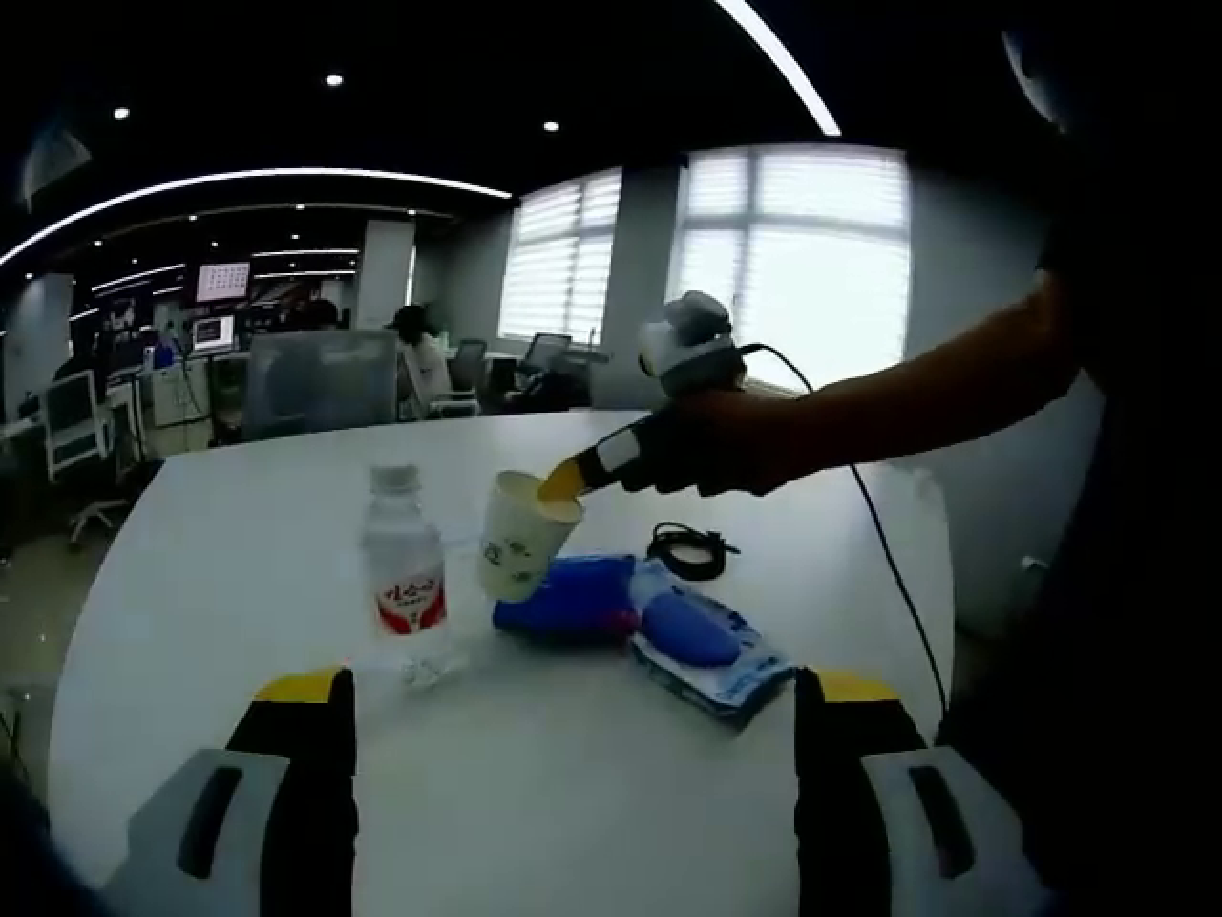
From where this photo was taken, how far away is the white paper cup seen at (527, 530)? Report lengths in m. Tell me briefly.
In camera coordinates, the white paper cup seen at (527, 530) has a depth of 0.268 metres.
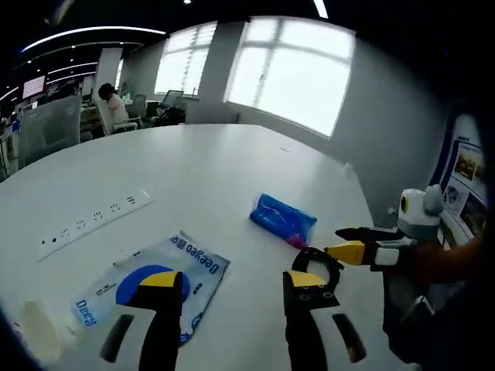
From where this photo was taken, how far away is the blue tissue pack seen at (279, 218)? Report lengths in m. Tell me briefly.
In camera coordinates, the blue tissue pack seen at (279, 218) has a depth of 0.314 metres.
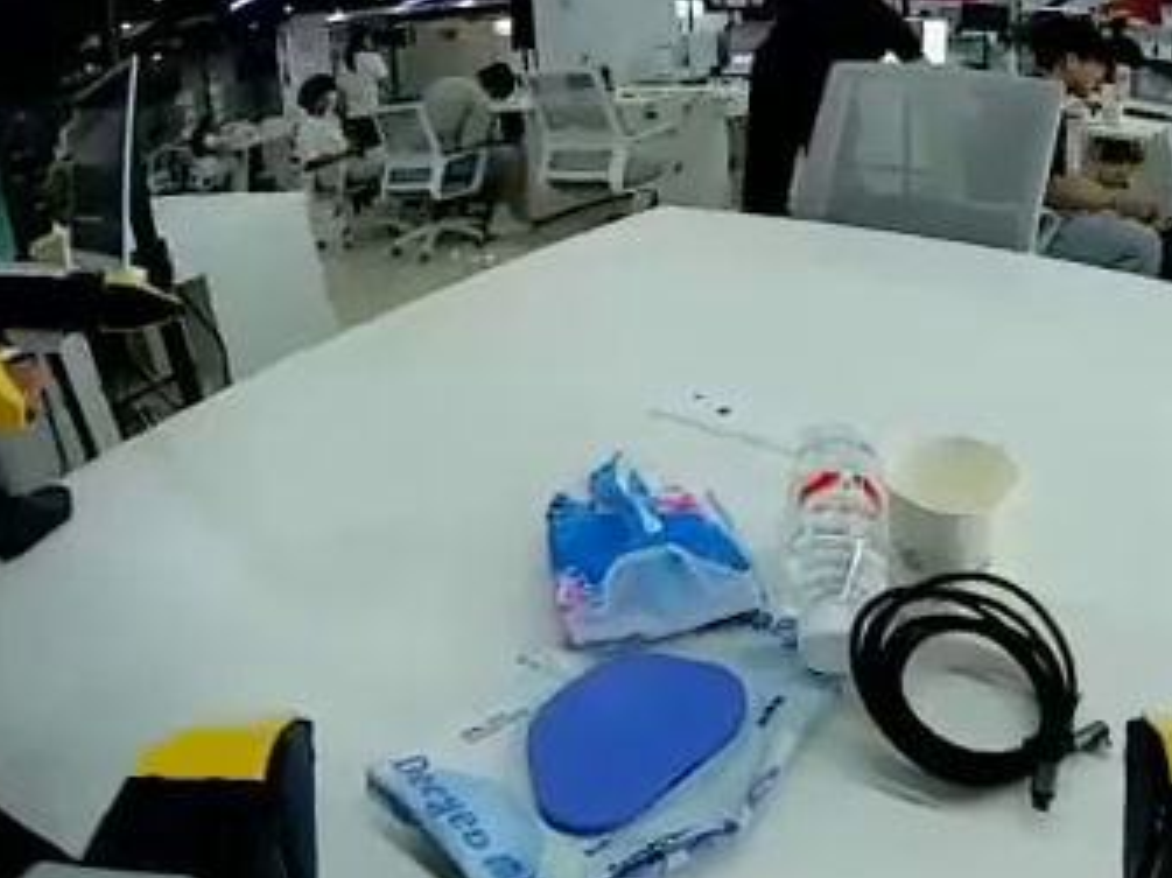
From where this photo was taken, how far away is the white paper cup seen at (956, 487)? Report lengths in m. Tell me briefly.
In camera coordinates, the white paper cup seen at (956, 487) has a depth of 0.403 metres.
